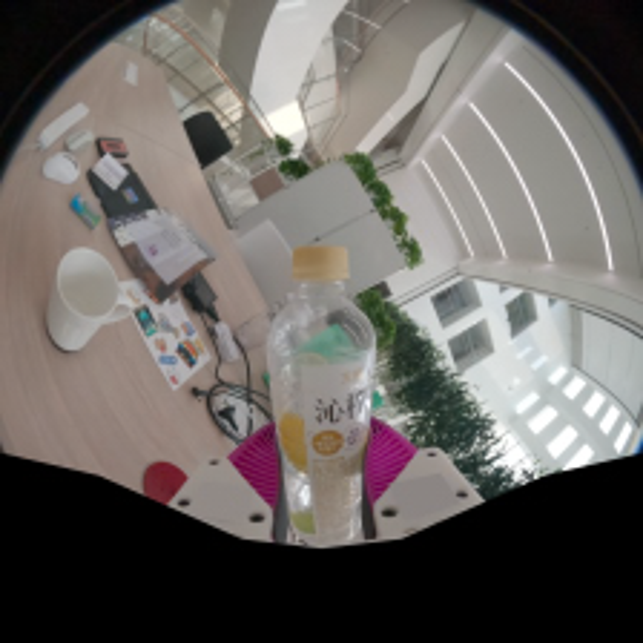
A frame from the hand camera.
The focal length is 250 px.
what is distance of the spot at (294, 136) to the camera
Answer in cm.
457.1cm
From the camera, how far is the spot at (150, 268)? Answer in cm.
38.9cm
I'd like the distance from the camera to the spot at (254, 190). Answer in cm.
279.5cm
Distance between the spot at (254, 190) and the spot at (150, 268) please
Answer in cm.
290.4cm
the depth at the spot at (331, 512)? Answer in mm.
118mm
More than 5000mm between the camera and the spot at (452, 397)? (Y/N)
N
